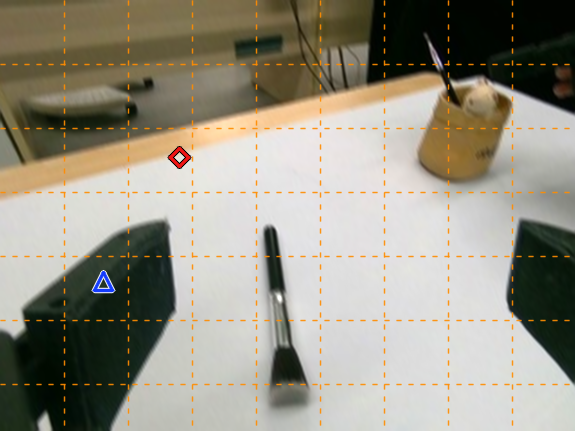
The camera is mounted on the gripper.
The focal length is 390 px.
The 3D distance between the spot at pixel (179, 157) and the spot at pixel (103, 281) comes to 0.38 metres.
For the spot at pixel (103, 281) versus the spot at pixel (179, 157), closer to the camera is the spot at pixel (103, 281).
